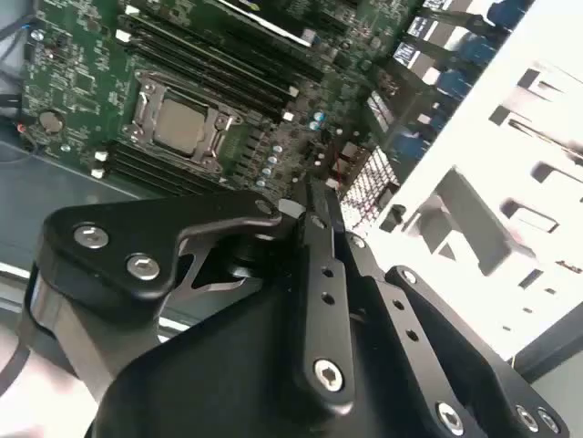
(1) Give the depth of point (x=392, y=363) relative to the camera.
A) 3.1 inches
B) 5.1 inches
Solution: A) 3.1 inches
(2) which is nearer, point (x=458, y=408) or point (x=553, y=261)
A) point (x=458, y=408)
B) point (x=553, y=261)
Solution: A) point (x=458, y=408)
(3) What is the distance between point (x=357, y=421) and point (x=392, y=363), measured point to point?
A) 1.8 inches
B) 0.7 inches
C) 1.1 inches
D) 3.0 inches
Solution: B) 0.7 inches
(4) Point (x=540, y=119) and point (x=111, y=204): which one is nearer to the camera?
A) point (x=111, y=204)
B) point (x=540, y=119)
Solution: A) point (x=111, y=204)
